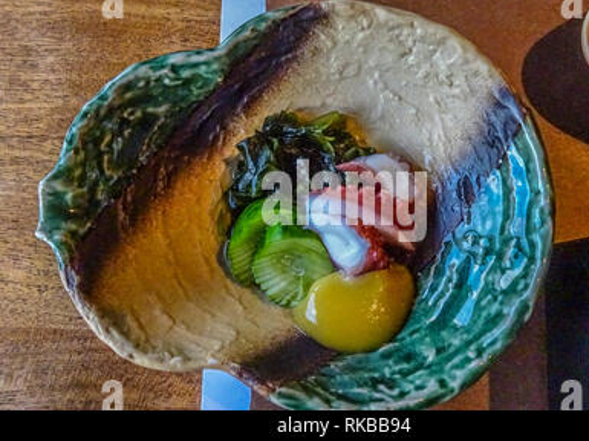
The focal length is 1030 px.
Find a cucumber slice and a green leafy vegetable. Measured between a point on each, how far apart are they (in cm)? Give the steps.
Cucumber slice: pixel (247, 241), depth ≈ 35.4 cm
Green leafy vegetable: pixel (291, 149), depth ≈ 36.0 cm
Offset in the image plane ≈ 3.5 cm
Depth offset = 36.0 - 35.4 = 0.6 cm
Straight-line distance = √(offset in the image plane² + depth offset²) = √(3.5² + 0.6²) = 3.6 cm
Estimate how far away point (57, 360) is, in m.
0.37
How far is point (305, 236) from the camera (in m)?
0.35
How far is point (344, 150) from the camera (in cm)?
36.1
